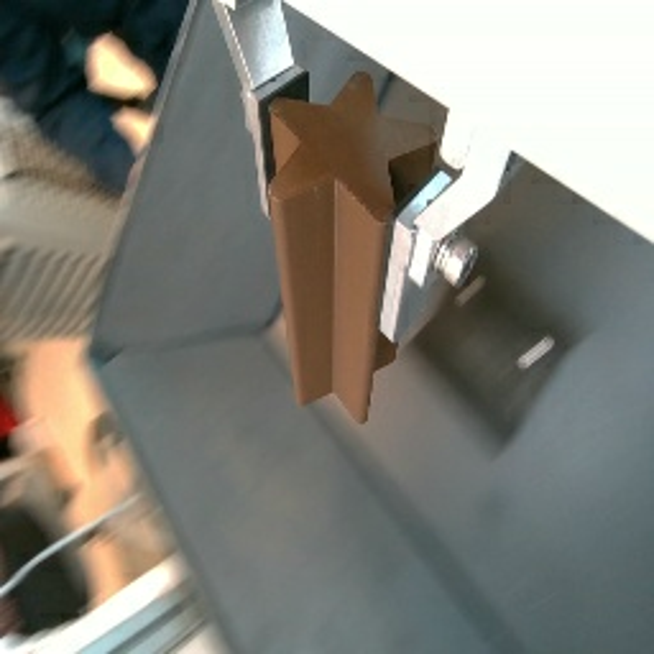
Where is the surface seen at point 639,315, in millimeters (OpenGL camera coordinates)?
(278, 7, -343)

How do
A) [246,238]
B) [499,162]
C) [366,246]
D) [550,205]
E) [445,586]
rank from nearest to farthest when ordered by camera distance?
[499,162] → [366,246] → [550,205] → [445,586] → [246,238]

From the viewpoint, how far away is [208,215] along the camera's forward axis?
493 millimetres

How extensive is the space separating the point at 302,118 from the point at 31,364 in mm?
2976

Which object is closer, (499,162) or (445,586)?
(499,162)

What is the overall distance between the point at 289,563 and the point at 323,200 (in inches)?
14.98

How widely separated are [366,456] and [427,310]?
150mm

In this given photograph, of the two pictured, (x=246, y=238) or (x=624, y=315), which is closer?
(x=624, y=315)

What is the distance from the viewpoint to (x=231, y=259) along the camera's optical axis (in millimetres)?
513

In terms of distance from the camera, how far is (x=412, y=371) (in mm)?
449

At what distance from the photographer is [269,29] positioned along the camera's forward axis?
12.6cm

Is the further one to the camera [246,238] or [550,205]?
[246,238]

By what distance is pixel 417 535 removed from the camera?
1.436ft

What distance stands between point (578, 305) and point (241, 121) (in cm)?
38.1

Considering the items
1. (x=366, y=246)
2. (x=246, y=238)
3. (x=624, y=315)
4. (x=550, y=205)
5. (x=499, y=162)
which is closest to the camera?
(x=499, y=162)

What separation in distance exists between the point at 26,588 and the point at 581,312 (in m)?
1.568

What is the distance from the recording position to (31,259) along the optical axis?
1.104m

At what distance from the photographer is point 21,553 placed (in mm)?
1319

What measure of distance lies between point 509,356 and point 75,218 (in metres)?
1.199

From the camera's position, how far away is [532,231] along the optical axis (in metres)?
0.386

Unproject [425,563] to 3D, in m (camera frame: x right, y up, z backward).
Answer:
(0.113, -0.189, -0.423)

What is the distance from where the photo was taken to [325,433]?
0.488m

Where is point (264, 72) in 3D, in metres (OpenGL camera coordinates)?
(-0.018, 0.063, -0.131)
